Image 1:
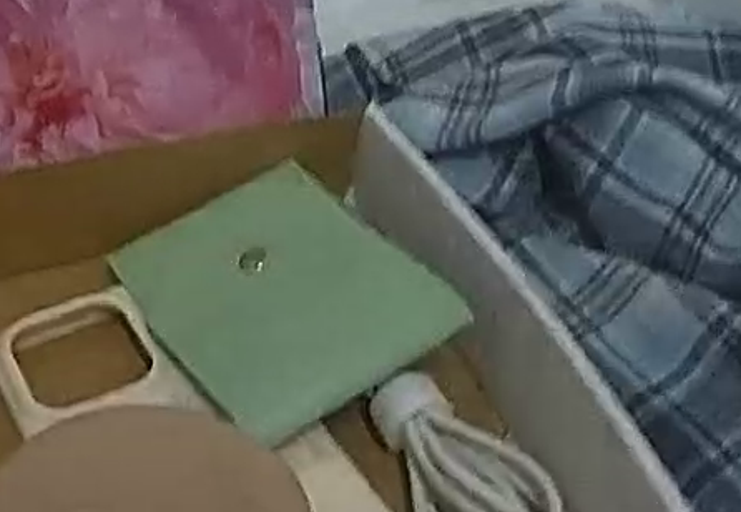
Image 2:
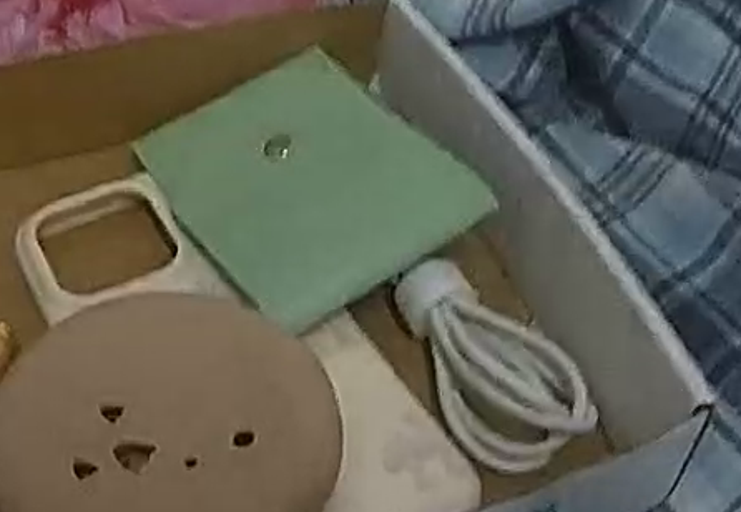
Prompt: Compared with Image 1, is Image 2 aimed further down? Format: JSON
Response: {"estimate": "yes"}

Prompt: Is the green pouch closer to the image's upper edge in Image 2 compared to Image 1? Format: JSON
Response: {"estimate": "yes"}

